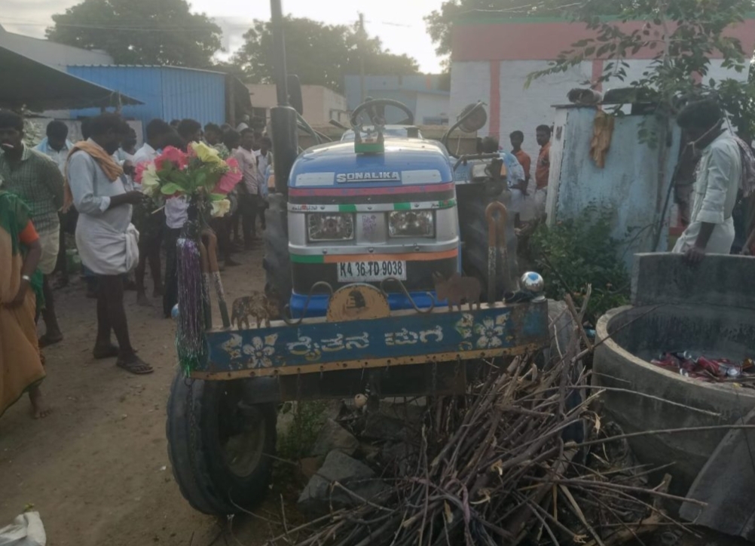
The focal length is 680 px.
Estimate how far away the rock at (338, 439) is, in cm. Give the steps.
Edge pixels: (314, 443), (359, 442)
Real size ≈ 26.3 cm
Size in pixels = √((359 - 314)² + (443 - 442)²) = 45 px
Depth = focal length × real size / size in pixels = 680 × 26.3 / 45 = 397.4 cm
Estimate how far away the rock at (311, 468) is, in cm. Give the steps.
Edge pixels: (299, 461), (323, 461)
Real size ≈ 13.6 cm
Size in pixels = 323 - 299 = 24 px
Depth = focal length × real size / size in pixels = 680 × 13.6 / 24 = 385.3 cm
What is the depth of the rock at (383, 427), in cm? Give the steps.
Edge pixels: (364, 423), (405, 433)
Real size ≈ 24.4 cm
Size in pixels = √((405 - 364)² + (433 - 423)²) = 42 px
Depth = focal length × real size / size in pixels = 680 × 24.4 / 42 = 395.0 cm
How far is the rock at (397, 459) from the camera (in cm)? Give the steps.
Edge pixels: (380, 456), (418, 456)
Real size ≈ 18.6 cm
Size in pixels = 418 - 380 = 38 px
Depth = focal length × real size / size in pixels = 680 × 18.6 / 38 = 332.8 cm
